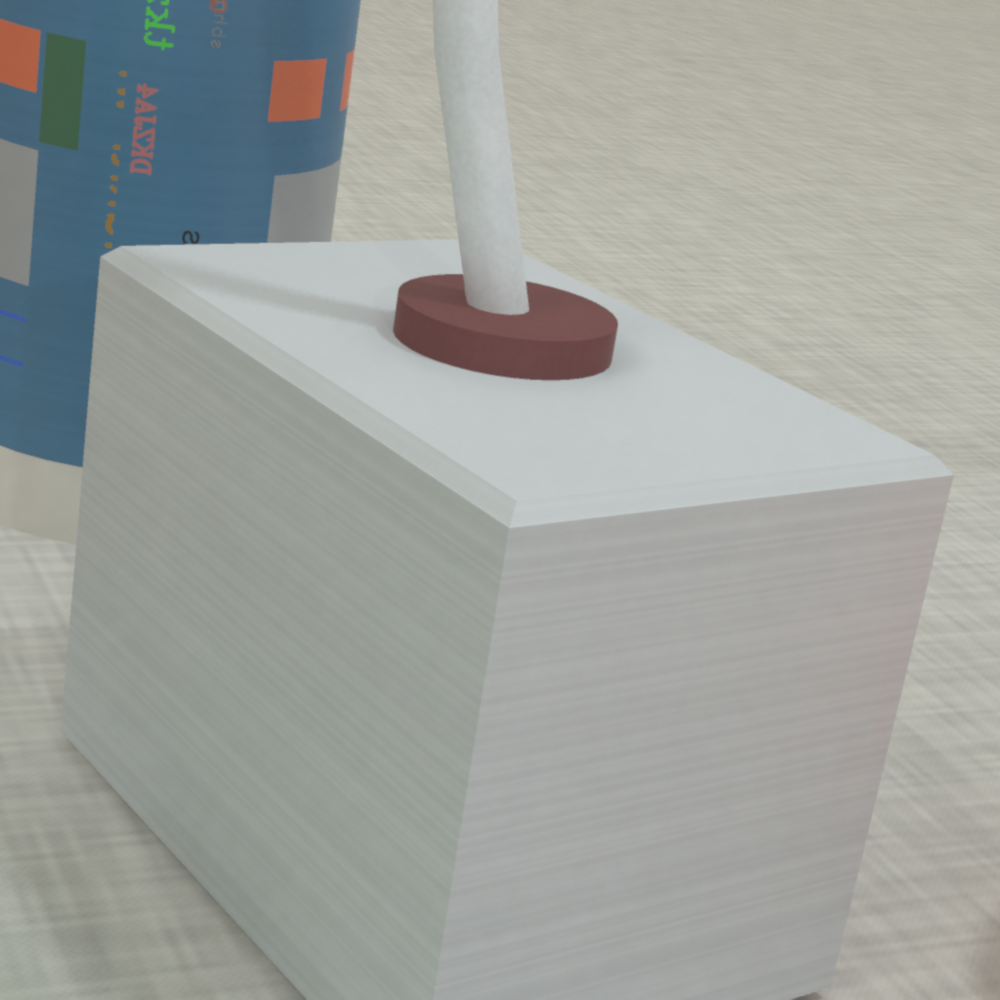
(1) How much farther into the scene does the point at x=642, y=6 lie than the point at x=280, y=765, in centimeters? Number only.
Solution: 99.5
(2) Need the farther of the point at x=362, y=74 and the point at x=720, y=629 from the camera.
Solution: point at x=362, y=74
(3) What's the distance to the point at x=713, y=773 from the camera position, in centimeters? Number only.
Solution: 24.5
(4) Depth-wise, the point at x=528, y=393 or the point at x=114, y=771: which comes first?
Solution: point at x=528, y=393
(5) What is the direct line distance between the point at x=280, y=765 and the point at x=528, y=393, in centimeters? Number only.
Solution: 5.5
